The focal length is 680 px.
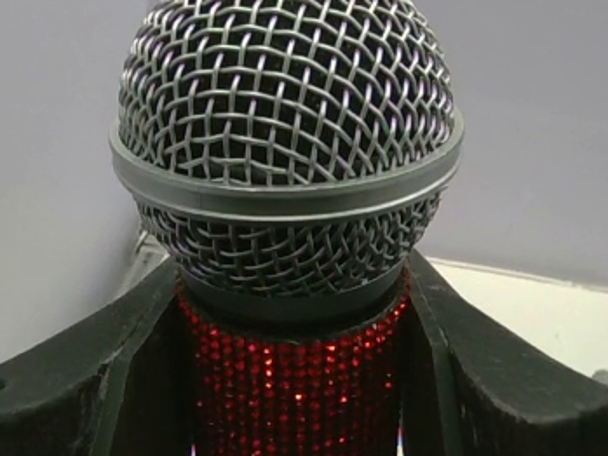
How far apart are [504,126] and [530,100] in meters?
0.05

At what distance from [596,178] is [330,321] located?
0.90 metres

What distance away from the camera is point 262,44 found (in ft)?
0.27

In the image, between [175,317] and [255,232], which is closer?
[255,232]

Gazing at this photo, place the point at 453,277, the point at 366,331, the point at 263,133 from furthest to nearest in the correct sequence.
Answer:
the point at 453,277, the point at 366,331, the point at 263,133

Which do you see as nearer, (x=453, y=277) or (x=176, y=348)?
(x=176, y=348)

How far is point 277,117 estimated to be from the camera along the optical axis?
0.08 meters

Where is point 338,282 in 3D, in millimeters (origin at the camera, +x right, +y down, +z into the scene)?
(5, 8, 97)

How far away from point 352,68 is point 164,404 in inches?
2.18

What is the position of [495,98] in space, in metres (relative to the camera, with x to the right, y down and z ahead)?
(0.247, -0.167, 0.861)

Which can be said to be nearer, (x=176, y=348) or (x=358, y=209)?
(x=358, y=209)

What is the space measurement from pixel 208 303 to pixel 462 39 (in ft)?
2.59

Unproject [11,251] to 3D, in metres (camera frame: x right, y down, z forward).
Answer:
(-0.243, 0.019, 0.578)

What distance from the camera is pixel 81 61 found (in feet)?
2.16

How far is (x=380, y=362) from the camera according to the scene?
108mm

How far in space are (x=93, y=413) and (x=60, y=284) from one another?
0.67 metres

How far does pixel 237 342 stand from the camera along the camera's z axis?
0.333ft

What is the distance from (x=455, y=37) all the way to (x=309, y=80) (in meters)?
0.80

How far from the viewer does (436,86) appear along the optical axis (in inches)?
3.65

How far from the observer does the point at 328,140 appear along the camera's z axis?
0.08m

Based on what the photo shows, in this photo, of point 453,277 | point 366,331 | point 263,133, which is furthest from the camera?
point 453,277

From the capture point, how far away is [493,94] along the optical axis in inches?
33.83

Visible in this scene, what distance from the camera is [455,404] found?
0.217ft
